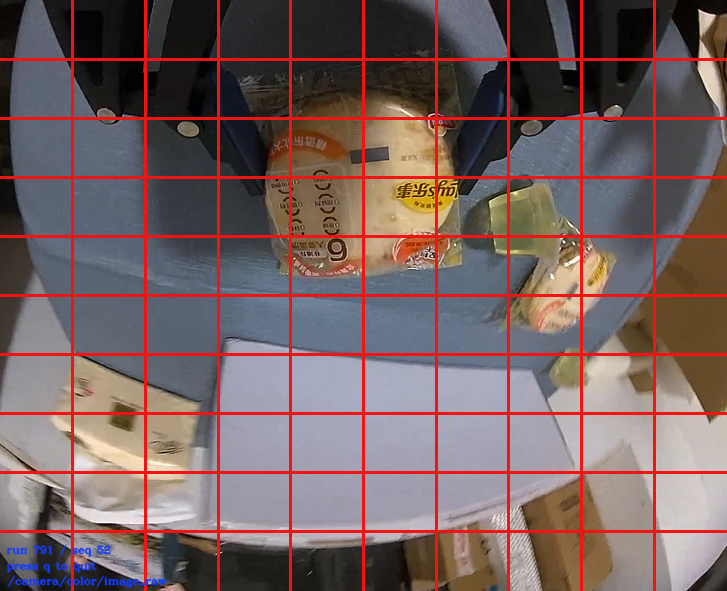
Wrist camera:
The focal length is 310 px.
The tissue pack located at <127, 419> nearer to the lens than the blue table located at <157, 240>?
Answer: No.
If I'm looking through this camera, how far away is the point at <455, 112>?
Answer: 9.3 cm.
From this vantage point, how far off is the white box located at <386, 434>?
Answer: 17.6 cm.
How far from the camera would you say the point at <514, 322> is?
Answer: 20.7 cm.
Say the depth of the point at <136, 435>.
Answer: 18.2 cm.
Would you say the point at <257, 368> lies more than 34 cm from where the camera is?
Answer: No.
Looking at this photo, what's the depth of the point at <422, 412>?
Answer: 19.8 cm.
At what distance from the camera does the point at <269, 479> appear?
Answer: 13.0 cm.
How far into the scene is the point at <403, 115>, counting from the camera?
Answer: 8.8 cm.
